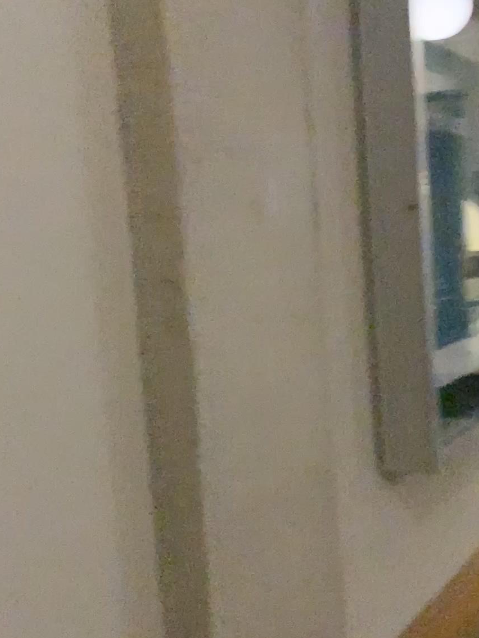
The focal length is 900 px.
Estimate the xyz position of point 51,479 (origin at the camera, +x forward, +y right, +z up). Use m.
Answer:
(1.45, -0.30, -0.26)

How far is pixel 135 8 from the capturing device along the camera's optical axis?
5.04ft

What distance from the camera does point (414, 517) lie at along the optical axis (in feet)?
9.72

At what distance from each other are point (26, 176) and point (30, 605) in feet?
2.21

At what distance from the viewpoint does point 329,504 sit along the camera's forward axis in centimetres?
218

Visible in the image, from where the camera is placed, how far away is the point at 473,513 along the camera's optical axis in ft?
11.7

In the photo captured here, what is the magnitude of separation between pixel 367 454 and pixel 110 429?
47.5 inches

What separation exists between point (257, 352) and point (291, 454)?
0.26m

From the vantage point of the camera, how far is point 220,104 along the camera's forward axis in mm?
1723

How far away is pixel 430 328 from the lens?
3013mm

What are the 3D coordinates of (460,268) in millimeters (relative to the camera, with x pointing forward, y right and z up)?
(3191, 777, 176)

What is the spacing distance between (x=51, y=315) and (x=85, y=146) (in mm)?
303

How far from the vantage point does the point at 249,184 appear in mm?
1816

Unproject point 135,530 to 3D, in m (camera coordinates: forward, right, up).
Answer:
(1.62, -0.19, -0.38)

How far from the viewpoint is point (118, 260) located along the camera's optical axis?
160 cm

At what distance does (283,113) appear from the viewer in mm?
1940
